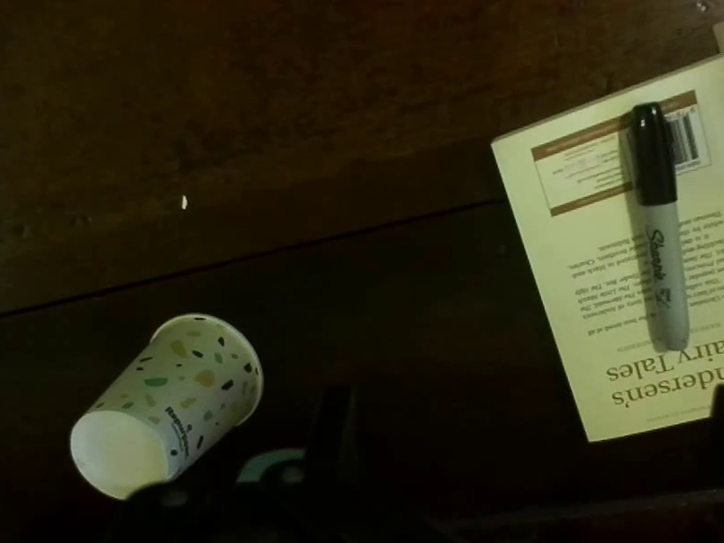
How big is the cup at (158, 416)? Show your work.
Actual span ≈ 13.3 cm
Edge pixels: (91, 484), (241, 334)
Apparent span = √((241 − 91)² + (484 − 334)²) = 212 px
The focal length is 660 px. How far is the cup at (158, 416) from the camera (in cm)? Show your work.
Distance from the camera = focal length × actual span / apparent span = 660 × 13.3 / 212 = 41.4 cm
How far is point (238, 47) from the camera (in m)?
0.40
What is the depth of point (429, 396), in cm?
45.6
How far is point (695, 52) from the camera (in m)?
0.35
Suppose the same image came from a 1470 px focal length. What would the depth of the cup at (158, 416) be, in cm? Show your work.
Distance from the camera = focal length × actual span / apparent span = 1470 × 13.3 / 212 = 92.2 cm
